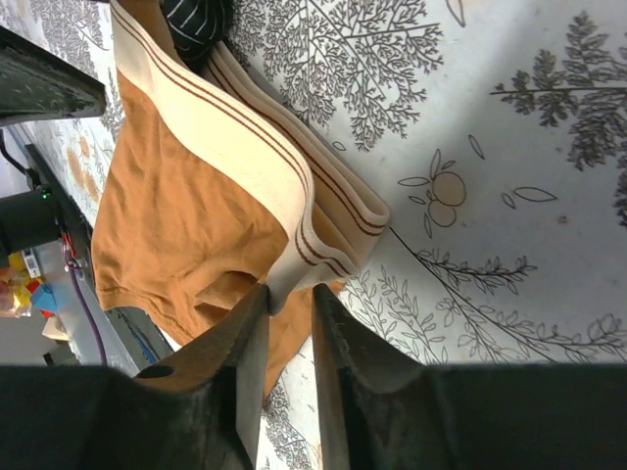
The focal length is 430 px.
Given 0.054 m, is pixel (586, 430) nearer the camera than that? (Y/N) Y
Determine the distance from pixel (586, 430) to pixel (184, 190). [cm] ~19.1 cm
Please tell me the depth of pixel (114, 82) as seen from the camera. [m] 0.261 m, roughly.
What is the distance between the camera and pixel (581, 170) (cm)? The camera is 9.4 cm from pixel (581, 170).
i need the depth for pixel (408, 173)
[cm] Maybe 12.7 cm.
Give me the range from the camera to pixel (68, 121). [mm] Around 364 mm.
